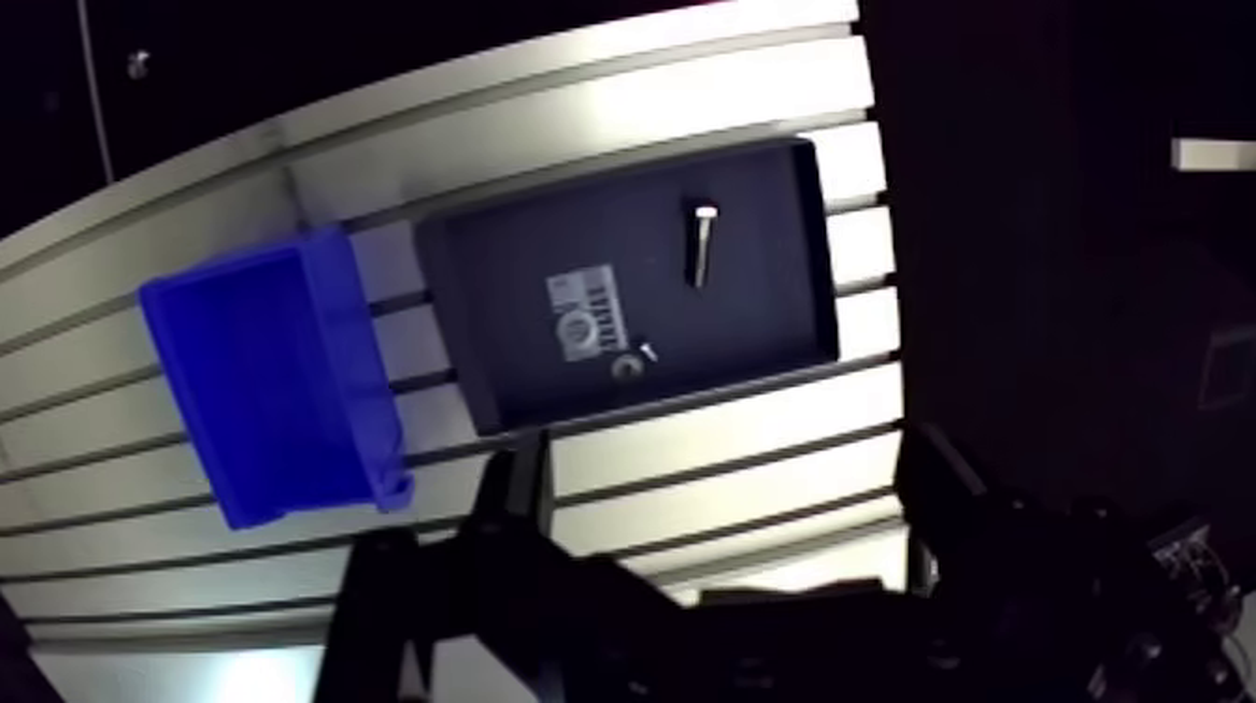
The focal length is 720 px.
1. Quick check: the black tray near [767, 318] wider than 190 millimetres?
No
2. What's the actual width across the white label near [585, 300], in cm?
Approx. 3.4 centimetres
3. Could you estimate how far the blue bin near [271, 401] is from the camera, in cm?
Approx. 41.5 centimetres
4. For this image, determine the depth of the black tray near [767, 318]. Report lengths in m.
Approx. 0.402 metres
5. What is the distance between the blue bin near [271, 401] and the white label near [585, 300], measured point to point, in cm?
Approx. 20.6 centimetres
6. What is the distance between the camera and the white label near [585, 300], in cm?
Approx. 39.4 centimetres
